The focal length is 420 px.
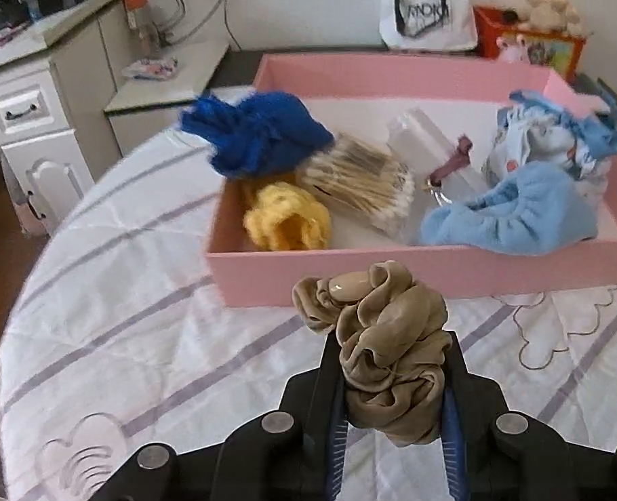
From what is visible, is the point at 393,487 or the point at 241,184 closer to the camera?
the point at 393,487

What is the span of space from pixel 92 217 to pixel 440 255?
1.052 ft

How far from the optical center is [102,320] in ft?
1.000

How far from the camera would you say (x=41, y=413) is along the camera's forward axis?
9.73 inches

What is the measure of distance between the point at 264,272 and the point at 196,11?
1641 mm

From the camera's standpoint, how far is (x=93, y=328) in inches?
11.79

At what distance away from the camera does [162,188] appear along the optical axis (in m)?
0.402

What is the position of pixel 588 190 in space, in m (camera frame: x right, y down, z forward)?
(0.236, -0.051, 0.307)

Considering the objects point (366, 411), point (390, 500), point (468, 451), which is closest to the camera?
point (468, 451)

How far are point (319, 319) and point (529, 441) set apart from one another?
66 mm

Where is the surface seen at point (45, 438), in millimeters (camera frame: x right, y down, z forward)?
(-185, 127, 234)

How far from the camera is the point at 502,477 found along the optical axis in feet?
0.212

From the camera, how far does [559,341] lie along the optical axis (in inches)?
10.31

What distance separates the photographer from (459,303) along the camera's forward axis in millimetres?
294

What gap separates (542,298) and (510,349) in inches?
2.22

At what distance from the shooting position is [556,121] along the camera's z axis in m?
0.293

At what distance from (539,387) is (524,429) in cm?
20.6

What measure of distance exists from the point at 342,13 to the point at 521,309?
1.507m

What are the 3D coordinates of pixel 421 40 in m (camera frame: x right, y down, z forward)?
(0.380, -0.749, 1.360)

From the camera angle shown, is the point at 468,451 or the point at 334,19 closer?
the point at 468,451

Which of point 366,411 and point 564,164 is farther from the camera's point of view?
point 564,164

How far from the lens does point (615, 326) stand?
0.845ft

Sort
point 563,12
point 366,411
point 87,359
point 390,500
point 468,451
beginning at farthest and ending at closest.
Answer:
point 563,12
point 87,359
point 390,500
point 366,411
point 468,451
